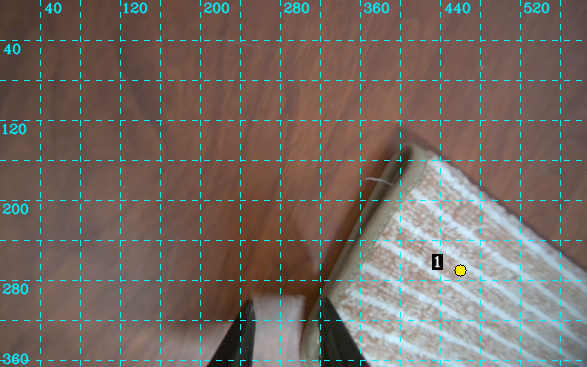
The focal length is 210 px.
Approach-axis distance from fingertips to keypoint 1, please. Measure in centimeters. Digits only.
1.8
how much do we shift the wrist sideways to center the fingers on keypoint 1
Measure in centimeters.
right by 9.3
